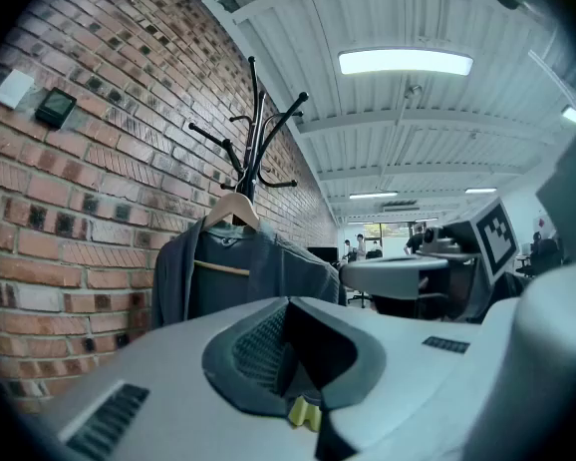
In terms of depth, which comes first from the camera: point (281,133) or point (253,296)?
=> Point (253,296)
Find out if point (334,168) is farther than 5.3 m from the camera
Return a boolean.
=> False
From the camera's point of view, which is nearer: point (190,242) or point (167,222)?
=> Point (190,242)
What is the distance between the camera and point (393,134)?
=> 2.13 m
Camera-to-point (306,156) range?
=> 2.59 m
